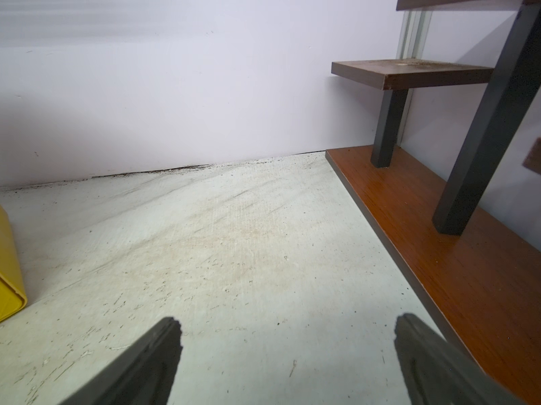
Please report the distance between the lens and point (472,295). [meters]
~0.197 m
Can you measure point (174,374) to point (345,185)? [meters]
~0.329 m
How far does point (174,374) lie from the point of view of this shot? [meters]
~0.104 m
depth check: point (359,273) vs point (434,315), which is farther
point (359,273)
